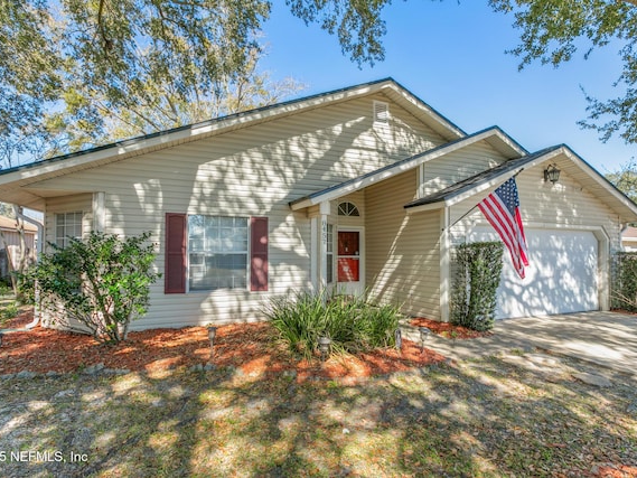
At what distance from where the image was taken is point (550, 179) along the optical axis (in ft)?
27.1

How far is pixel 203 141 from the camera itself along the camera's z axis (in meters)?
7.16

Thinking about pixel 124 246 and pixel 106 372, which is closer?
pixel 106 372

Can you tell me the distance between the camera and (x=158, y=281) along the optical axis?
6.68 m

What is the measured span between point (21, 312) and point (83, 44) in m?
7.29

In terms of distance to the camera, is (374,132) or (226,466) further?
(374,132)

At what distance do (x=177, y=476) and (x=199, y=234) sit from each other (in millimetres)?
5141

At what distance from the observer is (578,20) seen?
8.77 m

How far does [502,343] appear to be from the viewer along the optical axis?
6.03m

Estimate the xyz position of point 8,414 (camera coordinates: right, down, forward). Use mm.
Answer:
(-3214, 1823, 3473)

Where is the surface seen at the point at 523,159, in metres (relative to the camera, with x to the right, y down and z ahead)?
(5.00, -1.94, 7.95)

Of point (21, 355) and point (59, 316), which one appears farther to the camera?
point (59, 316)

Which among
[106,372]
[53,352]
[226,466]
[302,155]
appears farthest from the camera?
[302,155]

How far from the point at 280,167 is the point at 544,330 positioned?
6834 mm

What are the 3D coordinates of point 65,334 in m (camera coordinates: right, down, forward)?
(-4.88, 1.83, 6.44)

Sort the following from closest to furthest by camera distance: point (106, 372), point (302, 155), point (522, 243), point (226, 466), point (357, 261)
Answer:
1. point (226, 466)
2. point (106, 372)
3. point (522, 243)
4. point (302, 155)
5. point (357, 261)

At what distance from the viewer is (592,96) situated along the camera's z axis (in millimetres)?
11143

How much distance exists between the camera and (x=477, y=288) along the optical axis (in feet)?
22.1

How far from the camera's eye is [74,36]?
867cm

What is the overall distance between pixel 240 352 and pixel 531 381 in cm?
410

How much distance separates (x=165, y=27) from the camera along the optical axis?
8642mm

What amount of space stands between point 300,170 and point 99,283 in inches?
186

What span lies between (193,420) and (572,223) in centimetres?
1006
